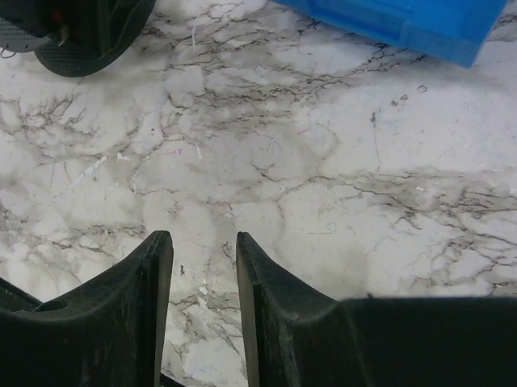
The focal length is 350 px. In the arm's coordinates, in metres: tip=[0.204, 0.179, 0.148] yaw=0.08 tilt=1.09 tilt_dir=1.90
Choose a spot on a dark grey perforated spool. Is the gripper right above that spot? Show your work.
Dark grey perforated spool: pixel (7, 35)
Spot straight below the gripper: (287, 244)
Gap right in the picture ≈ -0.250 m
Gap up in the picture ≈ 0.209 m
Picture right, in the arm's axes = (cos(yaw), sin(yaw)) = (cos(0.08), sin(0.08)) = (0.997, 0.080)
Picture up, in the arm's axes = (-sin(yaw), cos(yaw)) = (-0.080, 0.997)
Move = gap right · picture right + gap up · picture up = -0.250 · (0.997, 0.080) + 0.209 · (-0.080, 0.997) = (-0.266, 0.188) m
Target = tip + move = (0.204, 0.179) + (-0.266, 0.188) = (-0.062, 0.367) m
Length of the move = √((-0.266)² + 0.188²) = 0.326 m
Lined up (within 0.02 m)? 0.326 ≥ 0.02, so no
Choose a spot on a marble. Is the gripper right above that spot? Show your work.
Marble: pixel (274, 128)
Spot straight below the gripper: (287, 244)
Gap right in the picture ≈ -0.006 m
Gap up in the picture ≈ 0.093 m
Picture right, in the arm's axes = (cos(yaw), sin(yaw)) = (cos(0.08), sin(0.08)) = (0.997, 0.080)
Picture up, in the arm's axes = (-sin(yaw), cos(yaw)) = (-0.080, 0.997)
Move = gap right · picture right + gap up · picture up = -0.006 · (0.997, 0.080) + 0.093 · (-0.080, 0.997) = (-0.013, 0.092) m
Target = tip + move = (0.204, 0.179) + (-0.013, 0.092) = (0.191, 0.271) m
Length of the move = √((-0.013)² + 0.092²) = 0.093 m
Lined up (within 0.02 m)? 0.093 ≥ 0.02, so no
